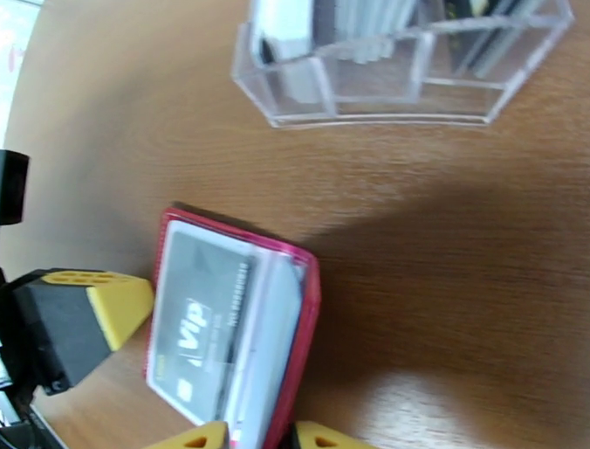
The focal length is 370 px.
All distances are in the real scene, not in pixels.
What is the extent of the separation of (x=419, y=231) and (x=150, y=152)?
16.4 cm

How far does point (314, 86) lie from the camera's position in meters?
0.124

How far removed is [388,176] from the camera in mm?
134

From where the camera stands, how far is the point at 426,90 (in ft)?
0.410

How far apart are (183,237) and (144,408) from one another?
0.128m

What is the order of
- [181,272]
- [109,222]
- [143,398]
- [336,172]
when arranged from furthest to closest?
[109,222] → [143,398] → [181,272] → [336,172]

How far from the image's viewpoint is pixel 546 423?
0.091m

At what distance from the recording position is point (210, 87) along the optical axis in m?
0.186

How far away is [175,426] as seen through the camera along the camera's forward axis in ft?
0.620

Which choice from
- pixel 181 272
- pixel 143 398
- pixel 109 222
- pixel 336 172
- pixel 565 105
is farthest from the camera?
pixel 109 222

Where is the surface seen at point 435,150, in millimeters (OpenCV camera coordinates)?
(51, -27, 125)

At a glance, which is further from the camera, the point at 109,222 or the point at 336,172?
the point at 109,222

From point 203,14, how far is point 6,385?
0.240 m

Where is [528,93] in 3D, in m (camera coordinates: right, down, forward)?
(0.086, -0.049, 0.105)

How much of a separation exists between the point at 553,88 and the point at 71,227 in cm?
33.5

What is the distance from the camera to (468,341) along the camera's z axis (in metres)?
0.113

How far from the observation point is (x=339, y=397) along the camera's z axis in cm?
13.8

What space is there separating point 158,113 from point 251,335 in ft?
0.481

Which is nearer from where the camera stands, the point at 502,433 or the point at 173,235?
the point at 502,433

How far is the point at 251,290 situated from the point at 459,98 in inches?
4.44

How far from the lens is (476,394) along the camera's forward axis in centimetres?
10.9

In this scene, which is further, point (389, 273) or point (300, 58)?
point (389, 273)

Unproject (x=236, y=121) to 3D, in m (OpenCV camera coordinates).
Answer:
(-0.028, -0.050, 0.175)
